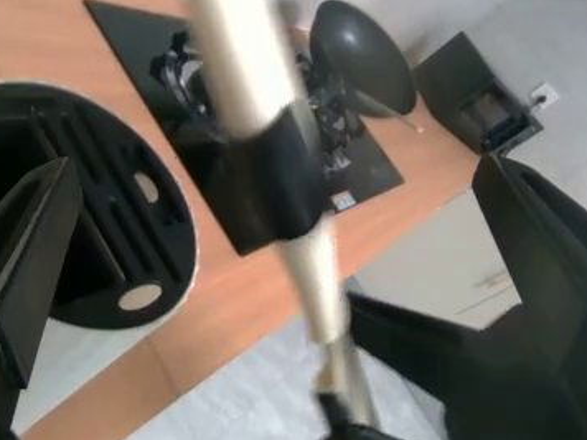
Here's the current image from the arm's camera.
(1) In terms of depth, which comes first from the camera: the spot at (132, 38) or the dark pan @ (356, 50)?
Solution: spot at (132, 38)
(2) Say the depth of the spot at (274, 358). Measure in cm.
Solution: 182
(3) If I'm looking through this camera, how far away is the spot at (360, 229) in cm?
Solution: 92
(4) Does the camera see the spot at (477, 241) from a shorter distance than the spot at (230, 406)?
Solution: no
